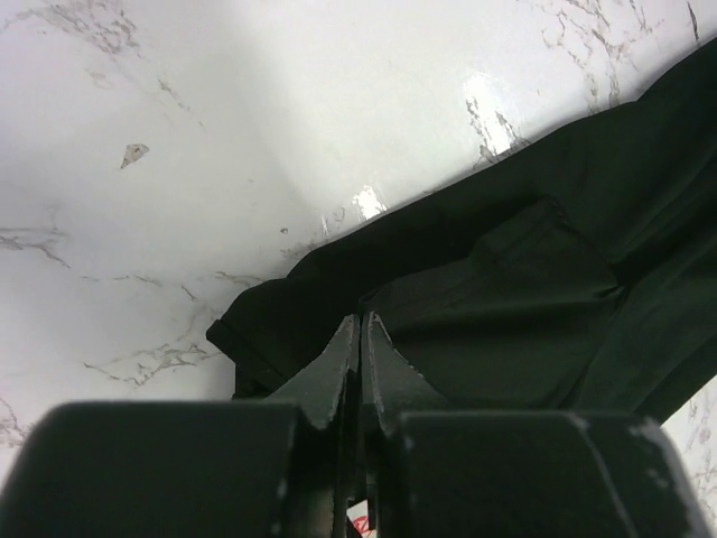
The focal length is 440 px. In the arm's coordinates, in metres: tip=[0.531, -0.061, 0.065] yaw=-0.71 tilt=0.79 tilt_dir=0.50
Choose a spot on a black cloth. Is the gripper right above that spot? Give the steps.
Black cloth: at (549, 283)
Spot straight below the gripper: (325, 298)
Offset right in the image: about 0.127 m
Offset up in the image: about -0.003 m
Image right, in the arm's axes = (cos(yaw), sin(yaw)) = (cos(-0.71), sin(-0.71)) = (0.758, -0.652)
Image up, in the arm's axes = (-sin(yaw), cos(yaw)) = (0.652, 0.758)
Move = offset right * image right + offset up * image up = 0.127 * (0.758, -0.652) + (-0.003) * (0.652, 0.758) = (0.094, -0.085) m
Goal = tip + move = (0.531, -0.061) + (0.094, -0.085) = (0.625, -0.146) m
Distance to move = sqrt(0.094^2 + (-0.085)^2) = 0.127 m
Lined up (within 0.02 m)? 0.127 >= 0.02, so no
